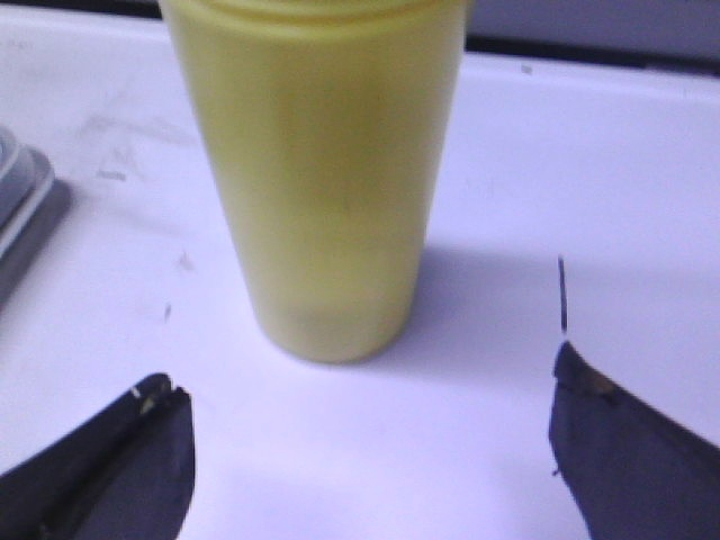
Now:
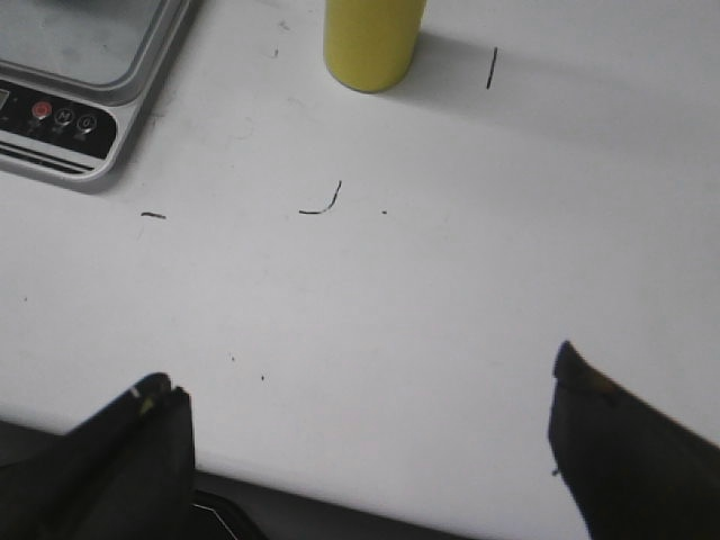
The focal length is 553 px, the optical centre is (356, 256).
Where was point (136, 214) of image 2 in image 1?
out of view
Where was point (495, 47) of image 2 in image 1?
[559, 256]
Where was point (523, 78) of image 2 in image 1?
[623, 305]
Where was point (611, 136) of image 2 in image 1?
out of view
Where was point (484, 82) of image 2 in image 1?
[555, 320]
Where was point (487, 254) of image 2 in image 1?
out of view
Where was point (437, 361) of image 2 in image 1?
out of view
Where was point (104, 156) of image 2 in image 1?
out of view
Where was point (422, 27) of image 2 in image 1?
[426, 236]
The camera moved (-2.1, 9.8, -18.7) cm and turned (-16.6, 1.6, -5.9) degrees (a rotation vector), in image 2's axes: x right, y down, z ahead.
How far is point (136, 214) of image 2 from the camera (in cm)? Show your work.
In image 1: out of view, so can't triangulate
Depth ≈ 35.2 cm
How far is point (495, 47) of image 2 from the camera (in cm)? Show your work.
In image 1: (559, 256)
Lens distortion: small
Without the rotation = (559, 256) rotated by (16.6, -1.6, 5.9) degrees = (556, 114)
Shift in y = 114 - 47 = 67 px
Pixels from centre = 114 - 256 = -142 px
Depth = (focal length × move down - pixels from centre × move ahead) / shift = (553 × 9.8 - (-142) × (-18.7)) / 67 = (5419.4 - 2655.4) / 67 = 2764 / 67 = 41.3 cm
